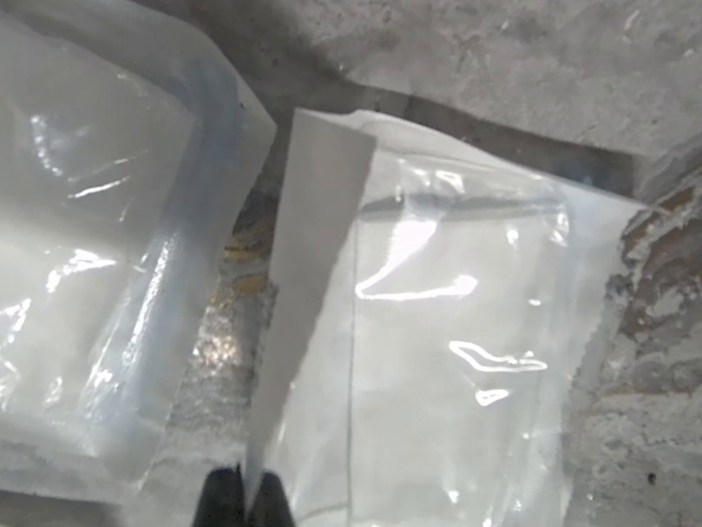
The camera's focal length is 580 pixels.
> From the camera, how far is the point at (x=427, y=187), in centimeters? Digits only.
12.4
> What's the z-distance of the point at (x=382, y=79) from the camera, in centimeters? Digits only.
11.7
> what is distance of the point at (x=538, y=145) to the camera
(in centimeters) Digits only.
13.1
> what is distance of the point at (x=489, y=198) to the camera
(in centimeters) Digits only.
12.9
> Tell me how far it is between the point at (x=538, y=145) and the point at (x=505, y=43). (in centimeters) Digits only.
2.2
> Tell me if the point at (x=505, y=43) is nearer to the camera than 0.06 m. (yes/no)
no
